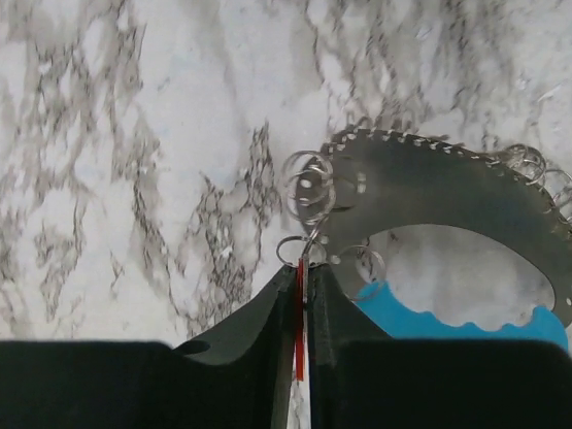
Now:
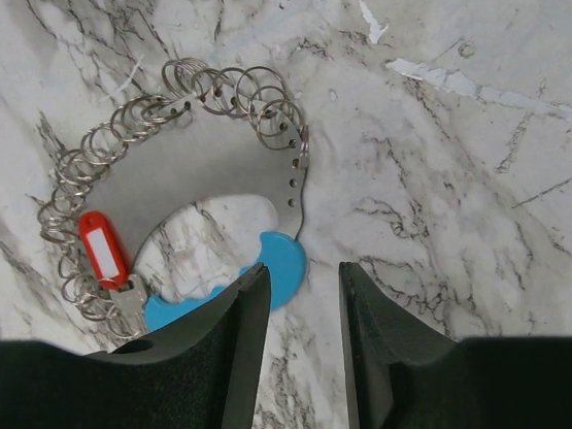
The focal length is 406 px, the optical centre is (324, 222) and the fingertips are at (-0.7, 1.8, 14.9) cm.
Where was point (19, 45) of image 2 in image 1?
[282, 65]
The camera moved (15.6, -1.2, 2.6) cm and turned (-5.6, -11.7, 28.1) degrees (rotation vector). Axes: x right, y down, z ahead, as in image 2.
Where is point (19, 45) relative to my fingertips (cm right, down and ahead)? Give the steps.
Match in image 1: (282, 65)
Lens distortion: small
Without the rotation = (282, 65) rotated by (5.6, 11.7, -28.1) degrees = (282, 42)
Disparity in x = 282 - 19 = 263 px
Pixels from centre = 282 - 324 = -42 px
Depth = (focal length * move right - pixels from centre * move ahead) / disparity = (406 * 15.6 - (-42) * 2.6) / 263 = (6333.6 - (-109.2)) / 263 = 6442.8 / 263 = 24.5 cm
Right of the camera ~ -18.7 cm
Down from the camera ~ -10.8 cm
Offset = (right, down, depth) - fingertips = (-18.7, -10.8, 24.5) - (-0.7, 1.8, 14.9) = (-18.0, -12.6, 9.6) cm
Between the fingers? no
